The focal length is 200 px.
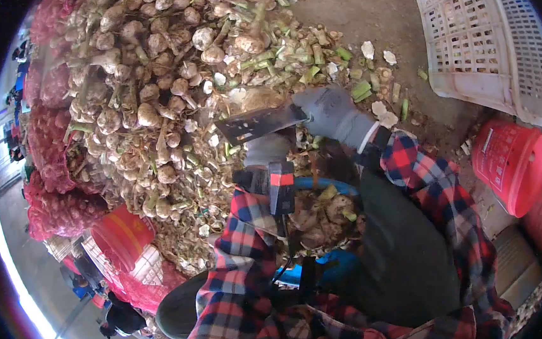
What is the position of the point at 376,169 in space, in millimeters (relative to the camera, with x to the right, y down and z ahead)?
(167, 1, 276)

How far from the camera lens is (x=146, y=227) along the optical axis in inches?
27.27

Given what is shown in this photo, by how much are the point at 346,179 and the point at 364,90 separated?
0.224m

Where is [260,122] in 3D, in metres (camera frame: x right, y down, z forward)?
(-0.014, -0.063, 0.257)

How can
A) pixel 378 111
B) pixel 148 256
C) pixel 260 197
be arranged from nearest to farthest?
1. pixel 260 197
2. pixel 378 111
3. pixel 148 256

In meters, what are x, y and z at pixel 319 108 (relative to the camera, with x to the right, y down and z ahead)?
(0.065, -0.083, 0.250)

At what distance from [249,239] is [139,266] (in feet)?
2.809

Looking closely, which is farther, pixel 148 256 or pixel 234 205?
pixel 148 256

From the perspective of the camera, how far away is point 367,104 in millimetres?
386

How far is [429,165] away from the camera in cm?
19.9

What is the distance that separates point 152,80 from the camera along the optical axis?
0.385 m

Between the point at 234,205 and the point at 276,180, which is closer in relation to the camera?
the point at 276,180

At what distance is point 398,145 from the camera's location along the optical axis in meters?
0.226

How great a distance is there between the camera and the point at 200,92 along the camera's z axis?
0.459 m

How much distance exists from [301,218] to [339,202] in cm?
8.6

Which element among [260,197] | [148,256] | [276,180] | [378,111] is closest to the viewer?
[276,180]

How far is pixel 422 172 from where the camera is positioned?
0.677ft

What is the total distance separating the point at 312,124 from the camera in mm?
280

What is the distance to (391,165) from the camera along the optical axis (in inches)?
9.28

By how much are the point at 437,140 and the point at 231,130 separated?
517 mm

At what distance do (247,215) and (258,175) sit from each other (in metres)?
0.057

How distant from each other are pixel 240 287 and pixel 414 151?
293 mm
